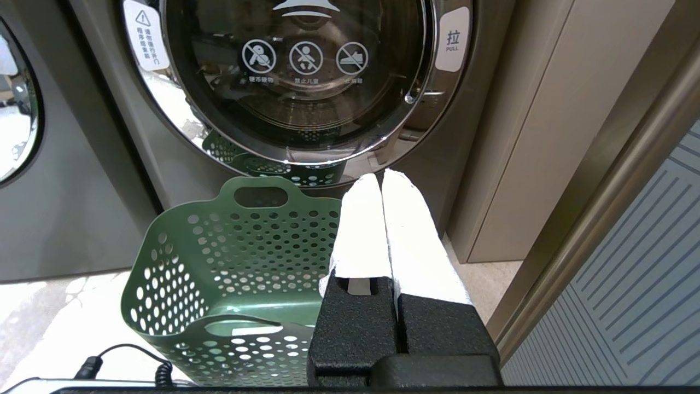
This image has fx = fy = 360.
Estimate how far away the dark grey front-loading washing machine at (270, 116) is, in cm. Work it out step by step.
Actual span ~ 65.5 cm
Edge pixels: (123, 116), (479, 116)
Span in the image = 479 - 123 = 356 px
Depth = focal length * actual span / span in the image = 360 * 65.5 / 356 = 66.2 cm
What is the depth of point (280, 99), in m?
0.609
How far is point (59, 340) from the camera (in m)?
0.773
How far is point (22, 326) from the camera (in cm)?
79.3
